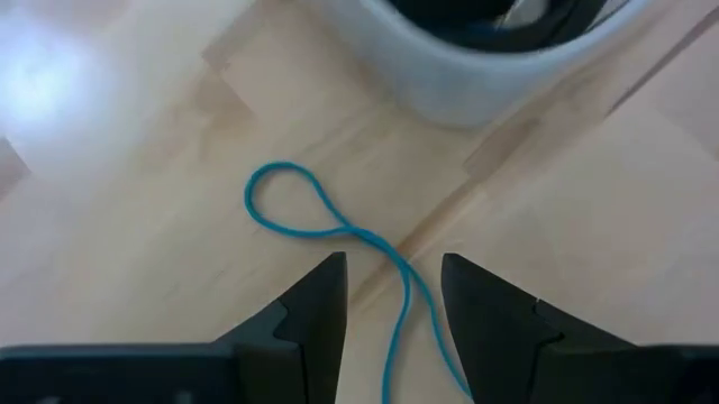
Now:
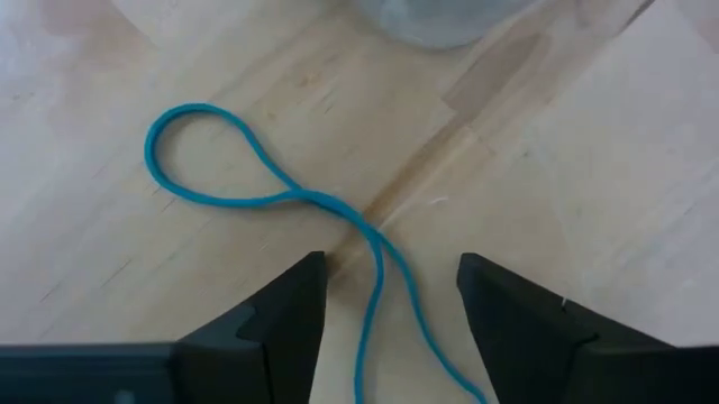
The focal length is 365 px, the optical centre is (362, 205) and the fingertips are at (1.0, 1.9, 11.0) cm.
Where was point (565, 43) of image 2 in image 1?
[559, 125]
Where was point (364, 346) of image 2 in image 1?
[392, 357]
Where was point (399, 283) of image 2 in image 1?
[423, 307]
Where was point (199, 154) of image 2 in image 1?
[281, 197]
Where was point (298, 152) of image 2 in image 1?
[352, 198]
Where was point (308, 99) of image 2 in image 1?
[361, 161]
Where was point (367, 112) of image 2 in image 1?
[404, 172]
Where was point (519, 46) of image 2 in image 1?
[522, 127]
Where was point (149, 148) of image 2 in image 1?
[248, 191]
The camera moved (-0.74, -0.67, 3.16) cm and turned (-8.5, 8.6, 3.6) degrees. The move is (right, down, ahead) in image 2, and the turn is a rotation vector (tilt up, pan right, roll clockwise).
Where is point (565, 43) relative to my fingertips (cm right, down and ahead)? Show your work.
Match in image 1: (559, 125)
Lens distortion: small
Corrected for the turn = (559, 125) rotated by (8.5, -8.6, -3.6) degrees = (493, 63)
Shift in x = 493 - 565 = -72 px
Pixels from centre = 493 - 362 = 131 px
Depth = (focal length * move right - pixels from centre * move ahead) / shift = (365 * (-0.74) - 131 * 3.16) / (-72) = (-270.1 - 413.96) / (-72) = -684.06 / (-72) = 9.5 cm
Right of the camera = (x - centre x) * depth / focal length = (565 - 362) * 9.5 / 365 = 5.3 cm
Down from the camera = (y - centre y) * depth / focal length = (43 - 205) * 9.5 / 365 = -4.2 cm
Offset = (right, down, depth) - fingertips = (5.3, -4.2, 9.5) - (1.0, 1.9, 11.0) = (4.3, -6.1, -1.5) cm
Between the fingers? no
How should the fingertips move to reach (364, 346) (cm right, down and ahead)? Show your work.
Match in image 1: (392, 357)
Lens distortion: small
Corrected for the turn = (392, 357) rotated by (8.5, -8.6, -3.6) degrees = (344, 296)
Shift in y = 296 - 346 = -50 px
Pixels from centre = 296 - 205 = 91 px
Depth = (focal length * move down - pixels from centre * move ahead) / shift = (365 * (-0.67) - 91 * 3.16) / (-50) = (-244.55 - 287.56) / (-50) = -532.11 / (-50) = 10.6 cm
Right of the camera = (x - centre x) * depth / focal length = (364 - 362) * 10.6 / 365 = 0.1 cm
Down from the camera = (y - centre y) * depth / focal length = (346 - 205) * 10.6 / 365 = 4.1 cm
Offset = (right, down, depth) - fingertips = (0.1, 4.1, 10.6) - (1.0, 1.9, 11.0) = (-0.9, 2.2, -0.4) cm
Between the fingers? no
